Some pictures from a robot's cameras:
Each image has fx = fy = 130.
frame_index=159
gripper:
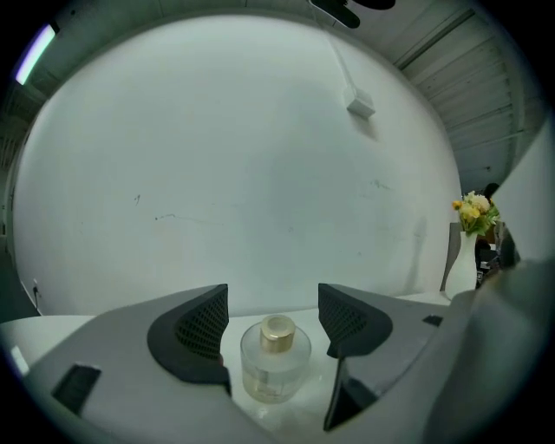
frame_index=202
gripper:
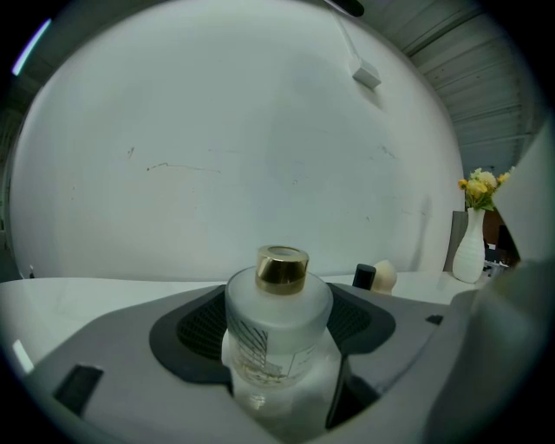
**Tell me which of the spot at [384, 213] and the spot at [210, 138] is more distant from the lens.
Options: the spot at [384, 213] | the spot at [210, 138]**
the spot at [384, 213]

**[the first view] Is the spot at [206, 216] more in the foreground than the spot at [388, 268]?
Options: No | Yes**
Yes

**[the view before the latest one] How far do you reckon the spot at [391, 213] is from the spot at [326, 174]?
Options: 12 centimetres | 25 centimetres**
25 centimetres

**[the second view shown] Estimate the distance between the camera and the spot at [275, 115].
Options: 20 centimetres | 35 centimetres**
20 centimetres

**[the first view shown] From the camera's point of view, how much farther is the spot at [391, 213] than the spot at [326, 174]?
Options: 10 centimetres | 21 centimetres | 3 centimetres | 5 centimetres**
5 centimetres

